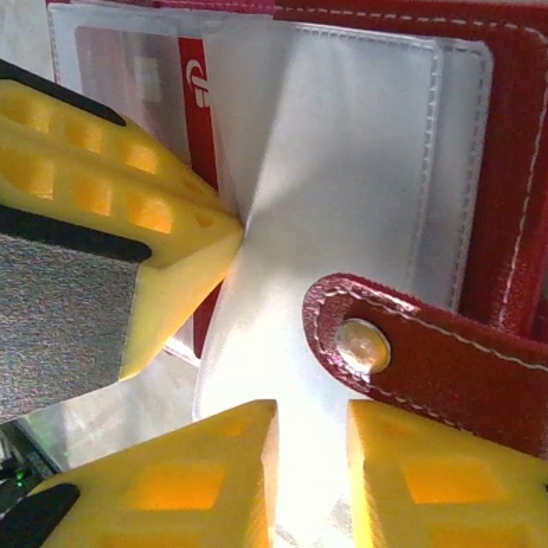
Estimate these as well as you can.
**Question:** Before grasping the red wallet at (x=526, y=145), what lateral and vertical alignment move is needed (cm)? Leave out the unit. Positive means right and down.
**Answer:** [2.9, -4.9]

